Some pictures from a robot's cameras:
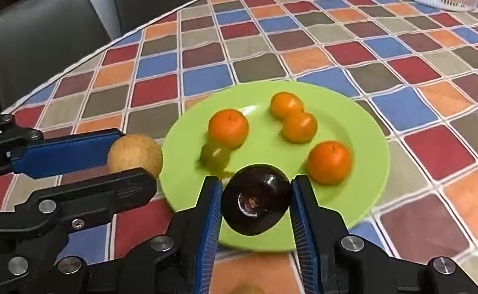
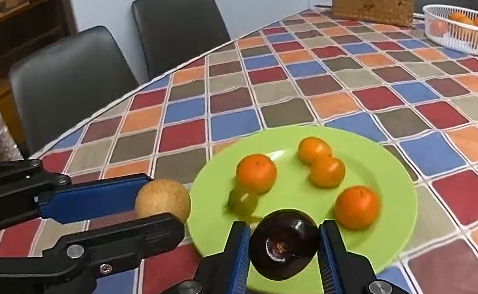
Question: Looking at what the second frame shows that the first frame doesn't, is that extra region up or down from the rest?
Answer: up

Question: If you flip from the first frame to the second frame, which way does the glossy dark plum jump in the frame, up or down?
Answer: down

